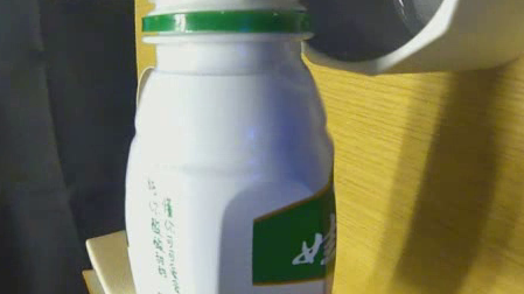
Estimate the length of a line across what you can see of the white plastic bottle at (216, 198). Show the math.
Actual size ~ 4.8 cm
Edges: (126, 198), (333, 198)
Size in the image = 333 - 126 = 207 px
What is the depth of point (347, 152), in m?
0.241
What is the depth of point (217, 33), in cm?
7.3
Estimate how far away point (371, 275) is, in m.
0.231
